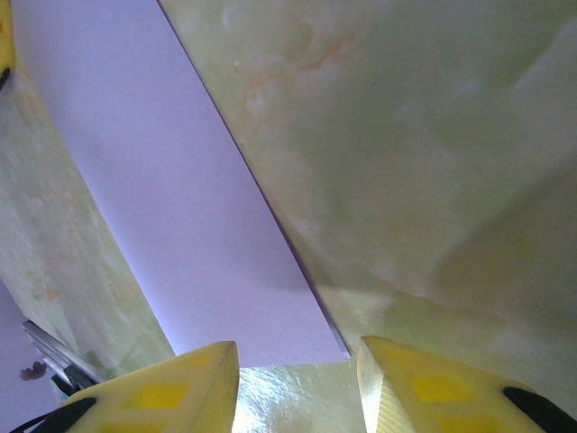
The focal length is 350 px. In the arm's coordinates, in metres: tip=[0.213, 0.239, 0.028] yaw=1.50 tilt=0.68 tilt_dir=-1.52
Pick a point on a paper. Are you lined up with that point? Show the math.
Paper: pixel (180, 198)
Where the gripper would land if lowered vertically: (331, 318)
Offset right in the image ≈ -0.063 m
Offset up in the image ≈ 0.023 m
Image right, in the arm's axes = (cos(yaw), sin(yaw)) = (cos(1.50), sin(1.50)) = (0.071, 0.997)
Image up, in the arm's axes = (-sin(yaw), cos(yaw)) = (-0.997, 0.071)
Move = offset right * image right + offset up * image up = -0.063 * (0.071, 0.997) + 0.023 * (-0.997, 0.071) = (-0.027, -0.061) m
Goal = tip + move = (0.213, 0.239) + (-0.027, -0.061) = (0.186, 0.178) m
Distance to move = sqrt((-0.027)^2 + (-0.061)^2) = 0.067 m
Lined up (within 0.02 m)? 0.067 >= 0.02, so no
